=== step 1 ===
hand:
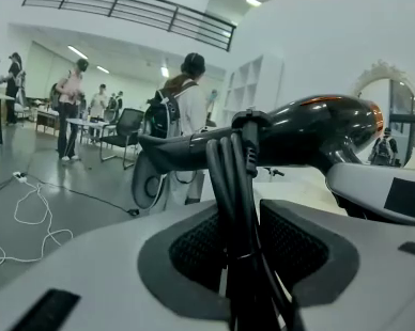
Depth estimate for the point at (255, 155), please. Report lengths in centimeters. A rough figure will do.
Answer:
11cm.
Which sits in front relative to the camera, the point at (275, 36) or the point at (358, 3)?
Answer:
Closer: the point at (358, 3)
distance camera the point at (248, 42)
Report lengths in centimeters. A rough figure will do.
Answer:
220cm from the camera.
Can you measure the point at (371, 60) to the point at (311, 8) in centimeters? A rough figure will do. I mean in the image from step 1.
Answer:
About 99cm.
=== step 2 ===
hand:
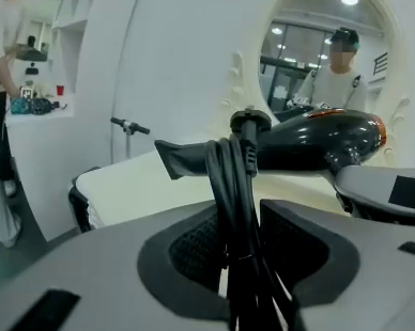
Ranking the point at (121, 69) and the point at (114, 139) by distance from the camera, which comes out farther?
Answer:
The point at (114, 139) lies farther out.
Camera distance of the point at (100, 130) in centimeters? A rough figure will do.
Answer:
Its depth is about 94cm.
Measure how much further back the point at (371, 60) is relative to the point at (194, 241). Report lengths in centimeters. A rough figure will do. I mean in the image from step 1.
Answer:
The point at (371, 60) sits 40cm further back.
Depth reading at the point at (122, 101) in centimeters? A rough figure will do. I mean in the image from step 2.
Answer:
It's 87cm away.
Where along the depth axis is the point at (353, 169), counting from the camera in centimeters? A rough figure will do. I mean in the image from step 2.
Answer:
Around 9cm.
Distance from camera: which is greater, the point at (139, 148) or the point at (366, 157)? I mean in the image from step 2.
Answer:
Looks like the point at (139, 148).
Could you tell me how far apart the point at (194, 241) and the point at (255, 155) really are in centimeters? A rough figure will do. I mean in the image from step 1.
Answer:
roughly 7cm
